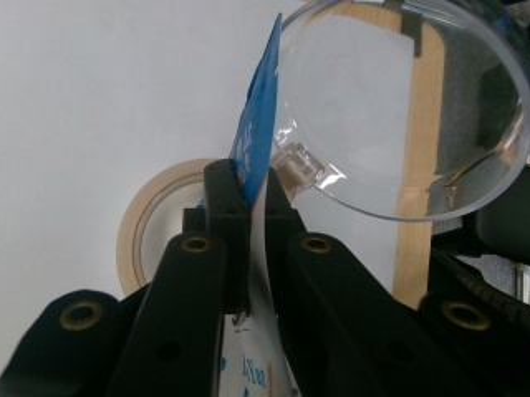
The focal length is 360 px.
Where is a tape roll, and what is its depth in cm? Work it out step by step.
Position in the image: (171, 194)
Edges: (119, 275), (191, 160)
Apparent size = sqrt((191 - 119)^2 + (275 - 160)^2) = 136 px
True size ≈ 5.5 cm
Depth = focal length * true size / apparent size = 360 * 5.5 / 136 = 14.6 cm
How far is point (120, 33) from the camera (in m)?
0.256
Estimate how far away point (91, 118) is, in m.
0.243
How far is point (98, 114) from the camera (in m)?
0.244
